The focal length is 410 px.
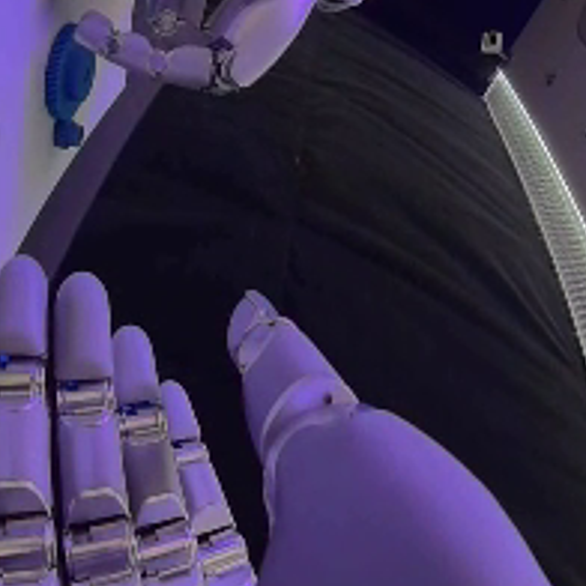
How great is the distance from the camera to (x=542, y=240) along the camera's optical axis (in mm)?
2230

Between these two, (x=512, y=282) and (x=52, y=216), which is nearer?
(x=52, y=216)

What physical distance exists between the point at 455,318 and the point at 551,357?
0.678 m

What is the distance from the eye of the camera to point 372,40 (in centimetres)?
230.7

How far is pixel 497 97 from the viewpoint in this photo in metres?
2.874

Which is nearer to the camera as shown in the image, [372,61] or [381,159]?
[381,159]

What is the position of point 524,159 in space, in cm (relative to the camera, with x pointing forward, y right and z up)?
(250.0, 153.0, 81.5)

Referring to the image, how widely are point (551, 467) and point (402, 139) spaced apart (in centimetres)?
121.8

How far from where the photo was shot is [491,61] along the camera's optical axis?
2890 millimetres

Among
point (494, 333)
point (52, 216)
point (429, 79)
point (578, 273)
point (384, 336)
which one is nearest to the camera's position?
point (52, 216)

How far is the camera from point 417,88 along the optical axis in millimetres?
2240

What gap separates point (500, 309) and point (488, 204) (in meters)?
0.649

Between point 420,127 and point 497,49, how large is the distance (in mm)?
1610

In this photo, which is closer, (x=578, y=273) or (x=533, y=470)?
(x=533, y=470)

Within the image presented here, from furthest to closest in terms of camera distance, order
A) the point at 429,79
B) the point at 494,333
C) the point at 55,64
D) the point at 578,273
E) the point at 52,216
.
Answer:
the point at 429,79
the point at 578,273
the point at 494,333
the point at 52,216
the point at 55,64

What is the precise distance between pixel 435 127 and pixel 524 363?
3.705 feet

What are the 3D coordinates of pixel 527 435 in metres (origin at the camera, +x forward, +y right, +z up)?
(1.184, 0.800, -0.340)

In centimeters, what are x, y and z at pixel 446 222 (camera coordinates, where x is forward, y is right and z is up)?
(155.5, 59.9, 24.6)

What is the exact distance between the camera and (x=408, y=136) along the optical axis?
1784mm

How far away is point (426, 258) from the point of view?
1.332 meters

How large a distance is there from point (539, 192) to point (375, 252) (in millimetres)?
1796

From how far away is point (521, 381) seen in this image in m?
1.316

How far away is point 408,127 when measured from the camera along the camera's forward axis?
6.045ft
